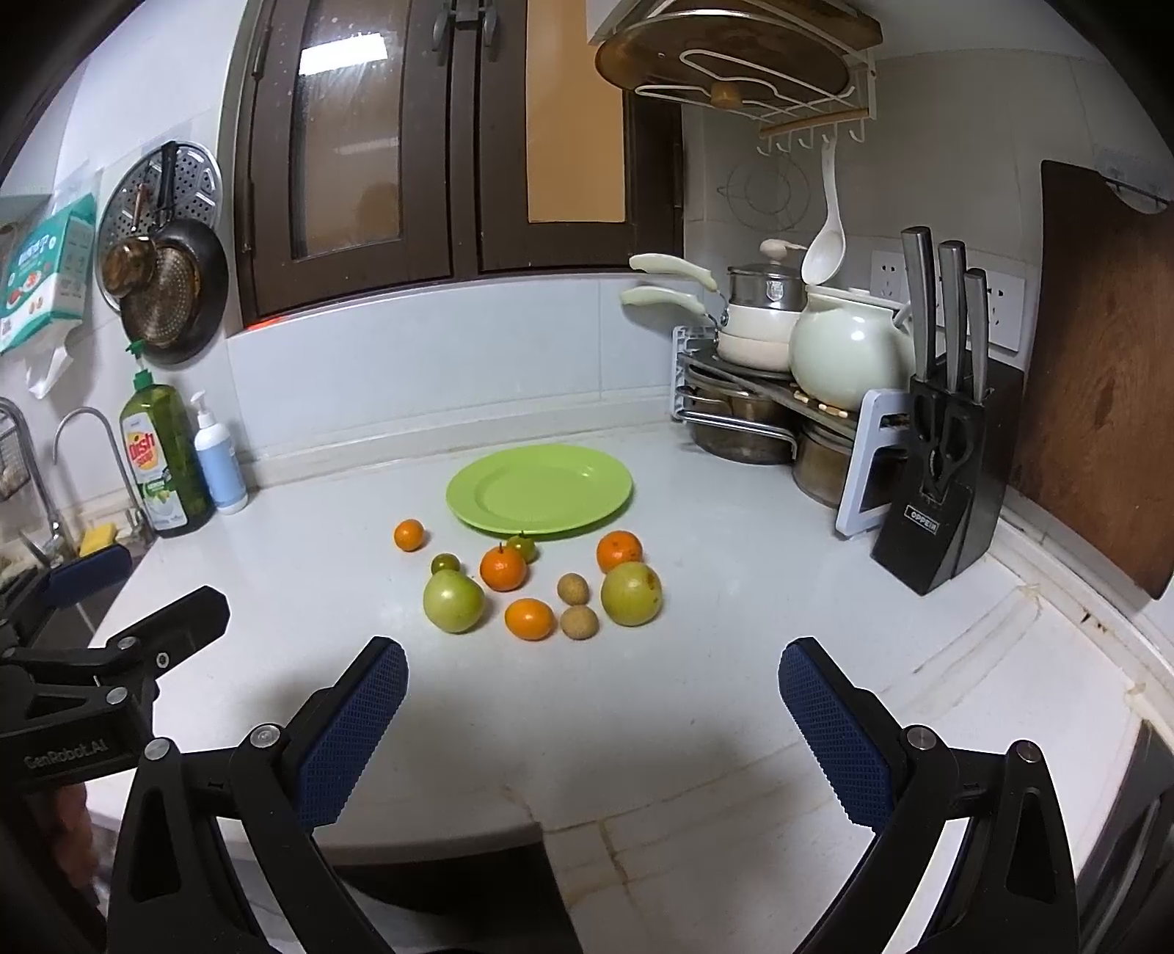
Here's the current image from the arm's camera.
- What's the green apple seen at (x=453, y=602)'s width? (Unit: mm) A rough figure will do.
- 51 mm.
- please estimate depth for the green apple seen at (x=453, y=602)
(Unit: mm) A rough figure will do.
- 328 mm.
- How far apart, point to point, are the knife block seen at (x=943, y=478) and the green apple seen at (x=453, y=602)? (Unit: mm) A rough figure will do.
- 432 mm.
- Ranking the yellow-green apple seen at (x=632, y=595) and the bare green plate by distance from the camera, which comes out farther?
- The bare green plate.
- Estimate how far the bare green plate seen at (x=540, y=491) lies from the pot rack seen at (x=860, y=471) in the physical scene. (Unit: mm) A rough figure will do.
- 363 mm.
